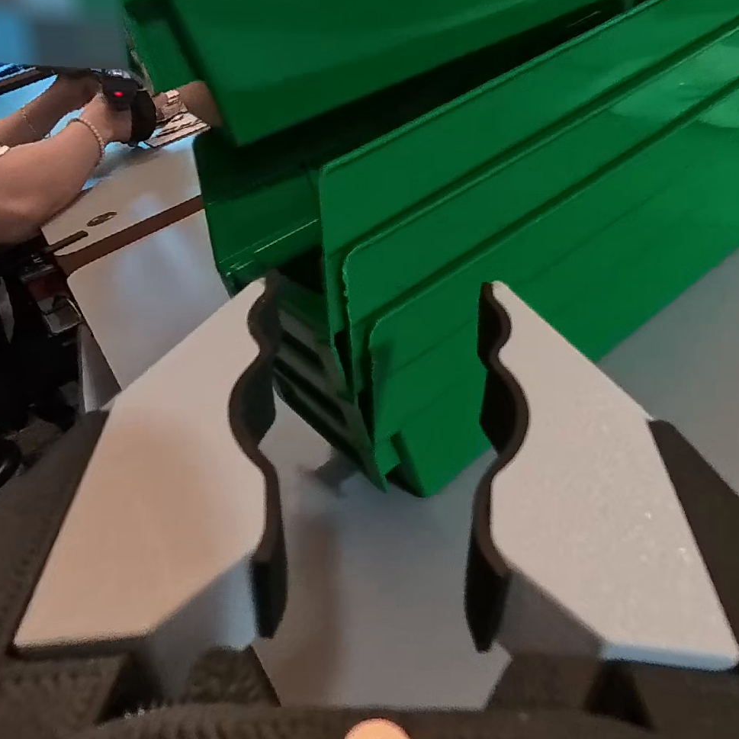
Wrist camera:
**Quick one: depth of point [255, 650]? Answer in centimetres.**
23.5 centimetres

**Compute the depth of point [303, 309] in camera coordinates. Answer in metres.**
0.211 metres

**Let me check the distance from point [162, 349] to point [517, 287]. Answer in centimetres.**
29.1 centimetres

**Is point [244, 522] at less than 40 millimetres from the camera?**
No

